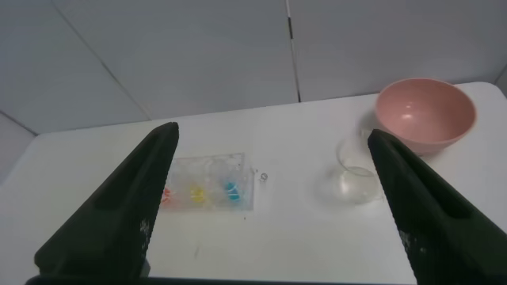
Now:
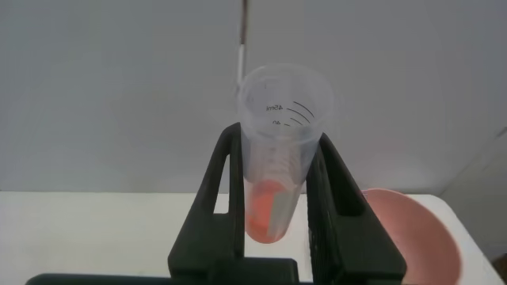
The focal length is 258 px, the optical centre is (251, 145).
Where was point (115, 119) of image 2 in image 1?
[214, 56]
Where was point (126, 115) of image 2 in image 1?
[220, 52]
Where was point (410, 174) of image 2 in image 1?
[455, 63]
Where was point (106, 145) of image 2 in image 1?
[211, 75]
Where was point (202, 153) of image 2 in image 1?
[271, 71]
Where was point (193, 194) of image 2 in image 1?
[270, 104]
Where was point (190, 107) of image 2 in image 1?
[258, 38]
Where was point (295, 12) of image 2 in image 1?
out of view
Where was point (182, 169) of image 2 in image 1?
[260, 85]
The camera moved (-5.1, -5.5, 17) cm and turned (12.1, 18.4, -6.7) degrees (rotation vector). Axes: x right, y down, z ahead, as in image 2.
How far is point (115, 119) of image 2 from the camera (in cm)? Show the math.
In image 1: (214, 56)
Lens distortion: small
Corrected for the turn = (214, 56) rotated by (-12.1, -18.4, 6.7) degrees = (135, 100)
Parallax in x = 135 − 115 = 20 px
Pixels from centre = 135 − 251 = -116 px
Depth = (focal length × move right − pixels from centre × move ahead) ÷ parallax = (258 × (-5.1) − (-116) × 17) ÷ 20 = (-1315.8 − (-1972)) ÷ 20 = 656.2 ÷ 20 = 32.8 cm
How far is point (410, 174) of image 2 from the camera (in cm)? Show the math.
In image 1: (455, 63)
Lens distortion: small
Corrected for the turn = (455, 63) rotated by (-12.1, -18.4, 6.7) degrees = (344, 144)
Parallax in x = 344 − 410 = -66 px
Pixels from centre = 344 − 251 = 93 px
Depth = (focal length × move right − pixels from centre × move ahead) ÷ parallax = (258 × (-5.1) − 93 × 17) ÷ (-66) = (-1315.8 − 1581) ÷ (-66) = -2896.8 ÷ (-66) = 43.9 cm
